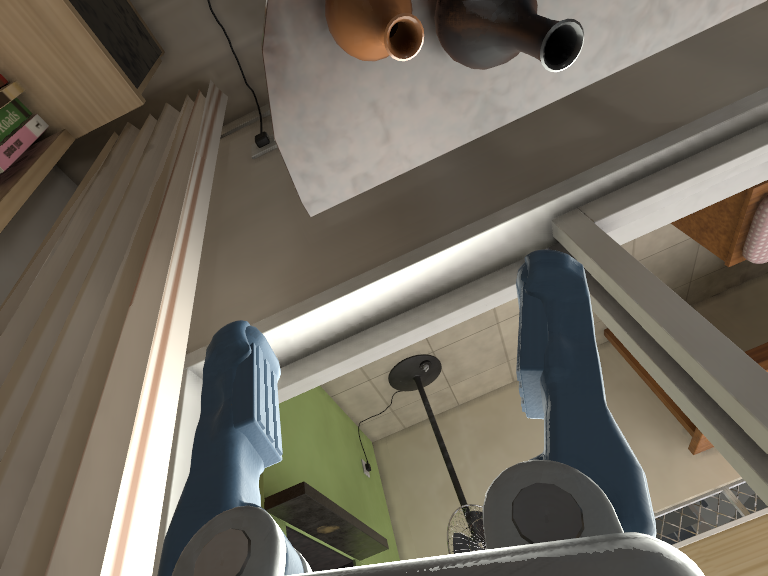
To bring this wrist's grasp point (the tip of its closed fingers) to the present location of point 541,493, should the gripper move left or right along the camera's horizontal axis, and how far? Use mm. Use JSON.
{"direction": "right", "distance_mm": 21}

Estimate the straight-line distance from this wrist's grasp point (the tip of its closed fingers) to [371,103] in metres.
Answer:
0.339

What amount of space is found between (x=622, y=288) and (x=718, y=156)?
0.863ft

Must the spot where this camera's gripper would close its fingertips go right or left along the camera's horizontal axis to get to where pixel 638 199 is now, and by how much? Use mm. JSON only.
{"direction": "right", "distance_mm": 342}

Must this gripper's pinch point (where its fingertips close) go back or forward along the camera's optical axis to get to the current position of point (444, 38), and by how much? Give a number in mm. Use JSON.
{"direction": "forward", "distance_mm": 225}

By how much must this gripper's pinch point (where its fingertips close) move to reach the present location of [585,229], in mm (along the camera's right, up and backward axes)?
(270, 87, -437)

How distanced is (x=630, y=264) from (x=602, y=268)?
3.0cm

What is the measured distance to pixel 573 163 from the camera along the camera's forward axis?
628 mm

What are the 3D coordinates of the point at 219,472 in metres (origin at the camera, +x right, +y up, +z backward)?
(-0.033, -0.037, -0.083)

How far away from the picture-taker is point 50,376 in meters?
0.486

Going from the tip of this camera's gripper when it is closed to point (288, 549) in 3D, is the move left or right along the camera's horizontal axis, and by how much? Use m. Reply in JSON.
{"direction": "left", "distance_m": 0.018}

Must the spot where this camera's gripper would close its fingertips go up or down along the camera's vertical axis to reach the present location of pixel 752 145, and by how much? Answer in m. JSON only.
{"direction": "up", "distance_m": 0.198}

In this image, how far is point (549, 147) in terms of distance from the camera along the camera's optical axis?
676 mm

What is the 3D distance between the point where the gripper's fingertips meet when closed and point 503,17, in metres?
0.281

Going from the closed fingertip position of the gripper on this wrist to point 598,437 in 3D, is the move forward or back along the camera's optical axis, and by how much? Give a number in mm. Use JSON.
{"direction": "back", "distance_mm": 56}

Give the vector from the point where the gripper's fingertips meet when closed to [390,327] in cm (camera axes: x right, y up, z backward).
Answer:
(0.8, -5.2, -51.0)

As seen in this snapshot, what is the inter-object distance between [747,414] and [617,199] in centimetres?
31.5

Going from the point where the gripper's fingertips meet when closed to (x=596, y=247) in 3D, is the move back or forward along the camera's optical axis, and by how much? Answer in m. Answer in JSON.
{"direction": "forward", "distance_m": 0.411}

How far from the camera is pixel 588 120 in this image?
27.04 inches

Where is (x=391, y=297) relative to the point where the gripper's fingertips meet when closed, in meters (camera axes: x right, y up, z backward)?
(0.010, -0.006, -0.499)
